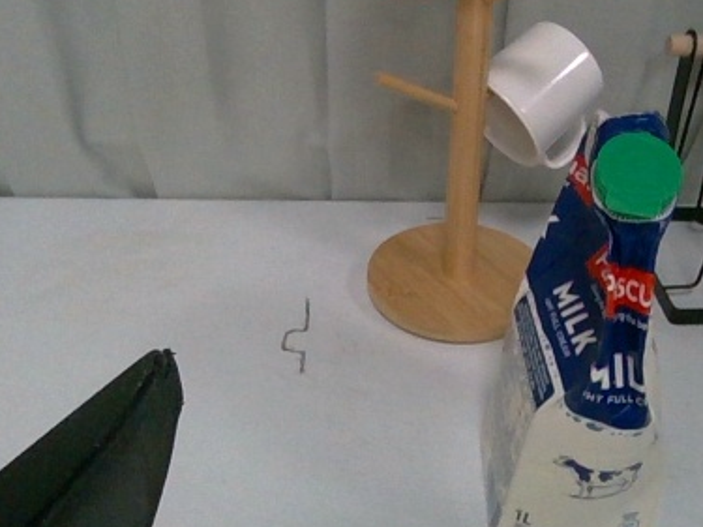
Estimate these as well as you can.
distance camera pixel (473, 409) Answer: 44.1 cm
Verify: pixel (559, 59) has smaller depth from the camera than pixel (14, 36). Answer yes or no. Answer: yes
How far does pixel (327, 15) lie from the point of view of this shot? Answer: 49.8 cm
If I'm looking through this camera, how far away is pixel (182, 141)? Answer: 58.5 cm
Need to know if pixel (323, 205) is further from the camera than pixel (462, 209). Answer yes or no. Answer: yes
